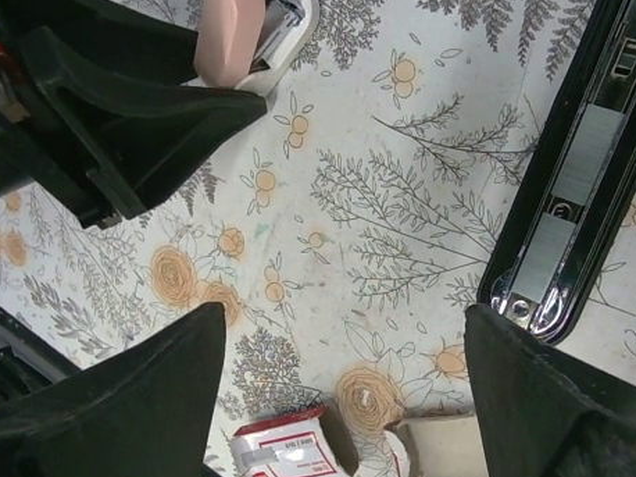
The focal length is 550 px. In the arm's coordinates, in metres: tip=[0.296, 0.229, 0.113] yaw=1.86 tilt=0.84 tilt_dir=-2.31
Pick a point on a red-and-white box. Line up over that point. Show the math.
Red-and-white box: at (306, 447)
Where the gripper would land: (469, 252)
Offset right in the picture: about -0.077 m
Offset up in the picture: about -0.108 m
Picture right, in the arm's axes = (cos(yaw), sin(yaw)) = (cos(1.86), sin(1.86)) = (-0.285, 0.958)
Picture up, in the arm's axes = (-sin(yaw), cos(yaw)) = (-0.958, -0.285)
Move = offset right * picture right + offset up * picture up = -0.077 * (-0.285, 0.958) + (-0.108) * (-0.958, -0.285) = (0.125, -0.043) m
New position = tip + move = (0.296, 0.229) + (0.125, -0.043) = (0.421, 0.186) m
Distance to move = sqrt(0.125^2 + (-0.043)^2) = 0.132 m
Lined up already (within 0.02 m)? 0.132 >= 0.02, so no
